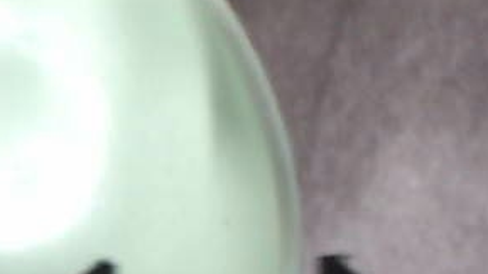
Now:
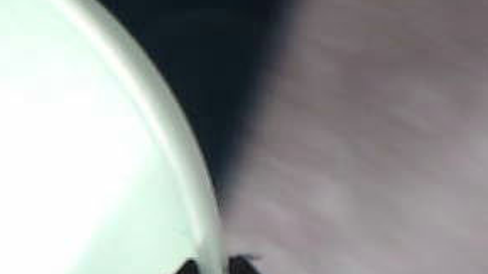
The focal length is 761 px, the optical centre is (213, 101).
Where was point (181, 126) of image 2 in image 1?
moved
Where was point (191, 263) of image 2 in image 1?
on the gripper
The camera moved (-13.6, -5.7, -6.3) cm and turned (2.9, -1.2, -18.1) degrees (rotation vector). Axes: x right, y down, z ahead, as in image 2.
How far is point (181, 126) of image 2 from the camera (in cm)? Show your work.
Same point in image 1: it moved, so can't triangulate
Depth by eye ≈ 10.9 cm
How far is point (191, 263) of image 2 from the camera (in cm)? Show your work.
Same point in image 1: it moves with the camera, so can't triangulate
Depth by eye ≈ 12.3 cm
